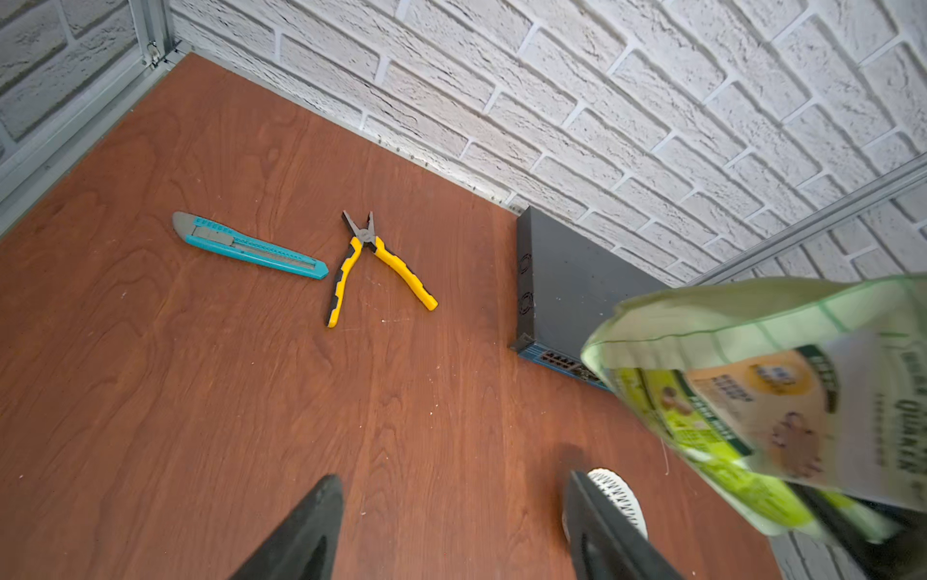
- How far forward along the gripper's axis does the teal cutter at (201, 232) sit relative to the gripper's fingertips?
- 0.273 m
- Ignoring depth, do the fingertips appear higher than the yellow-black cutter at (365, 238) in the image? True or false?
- false
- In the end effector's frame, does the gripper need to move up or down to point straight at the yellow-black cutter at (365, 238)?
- down
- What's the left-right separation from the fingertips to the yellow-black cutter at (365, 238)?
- left by 0.122 m
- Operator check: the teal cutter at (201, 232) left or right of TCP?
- left
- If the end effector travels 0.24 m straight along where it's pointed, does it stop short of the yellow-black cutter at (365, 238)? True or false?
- true
